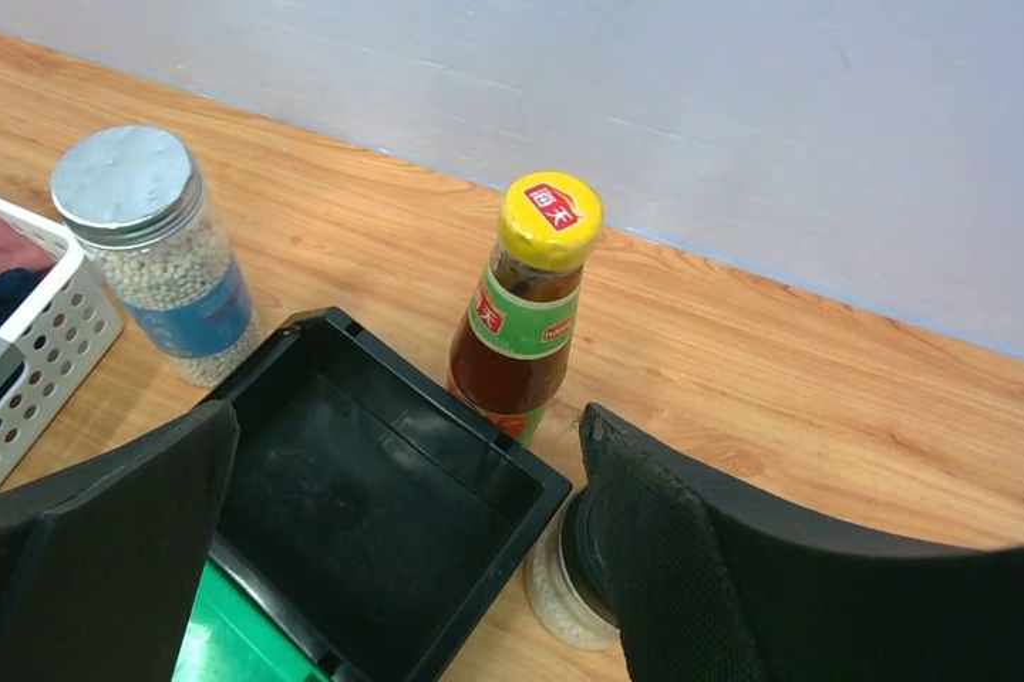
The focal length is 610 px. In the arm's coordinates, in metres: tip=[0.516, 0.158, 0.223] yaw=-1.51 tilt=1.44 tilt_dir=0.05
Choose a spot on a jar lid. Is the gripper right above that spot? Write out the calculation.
Jar lid: at (549, 226)
Going straight down, the gripper lands at: (397, 582)
Error right in the picture ≈ 0.043 m
Error up in the picture ≈ 0.066 m
Picture right, in the arm's axes = (cos(yaw), sin(yaw)) = (cos(-1.51), sin(-1.51)) = (0.061, -0.998)
Picture up, in the arm's axes = (-sin(yaw), cos(yaw)) = (0.998, 0.061)
Move = error right × picture right + error up × picture up = 0.043 × (0.061, -0.998) + 0.066 × (0.998, 0.061) = (0.068, -0.039) m
Goal = tip + move = (0.516, 0.158) + (0.068, -0.039) = (0.584, 0.119) m
Length of the move = √(0.068² + (-0.039)²) = 0.078 m
Lined up (within 0.02 m)? 0.078 ≥ 0.02, so no
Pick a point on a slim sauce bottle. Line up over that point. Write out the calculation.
Slim sauce bottle: at (508, 361)
Going straight down, the gripper lands at: (397, 582)
Error right in the picture ≈ 0.041 m
Error up in the picture ≈ 0.059 m
Picture right, in the arm's axes = (cos(yaw), sin(yaw)) = (cos(-1.51), sin(-1.51)) = (0.061, -0.998)
Picture up, in the arm's axes = (-sin(yaw), cos(yaw)) = (0.998, 0.061)
Move = error right × picture right + error up × picture up = 0.041 × (0.061, -0.998) + 0.059 × (0.998, 0.061) = (0.061, -0.037) m
Goal = tip + move = (0.516, 0.158) + (0.061, -0.037) = (0.577, 0.121) m
Length of the move = √(0.061² + (-0.037)²) = 0.071 m
Already lined up (within 0.02 m)? 0.071 ≥ 0.02, so no
